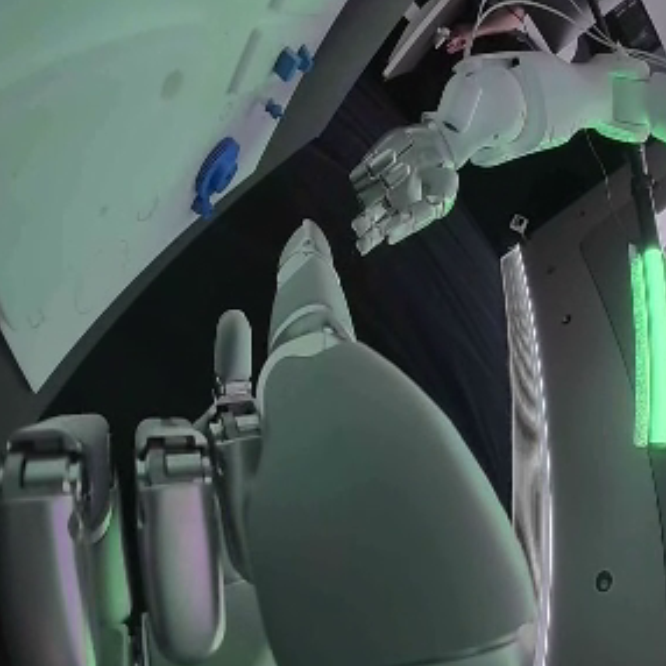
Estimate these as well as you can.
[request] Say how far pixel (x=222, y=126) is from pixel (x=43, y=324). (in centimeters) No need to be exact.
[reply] 21
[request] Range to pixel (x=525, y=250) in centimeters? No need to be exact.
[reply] 276
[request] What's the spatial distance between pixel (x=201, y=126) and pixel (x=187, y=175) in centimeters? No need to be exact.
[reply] 5
